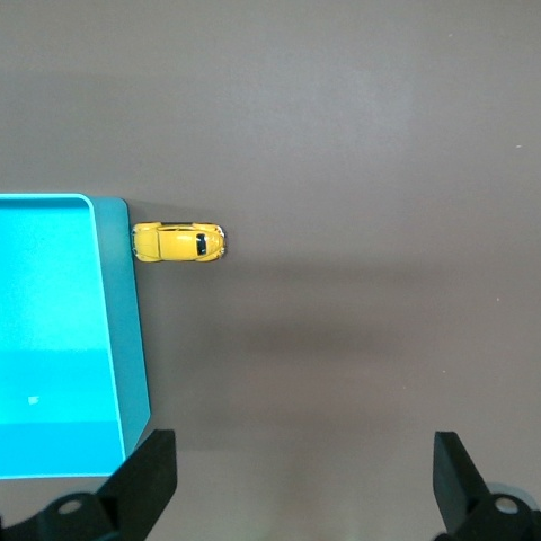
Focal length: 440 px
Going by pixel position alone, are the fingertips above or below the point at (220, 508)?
Above.
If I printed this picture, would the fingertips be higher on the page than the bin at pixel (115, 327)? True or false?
False.
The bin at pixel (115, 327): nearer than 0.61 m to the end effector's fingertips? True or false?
True.
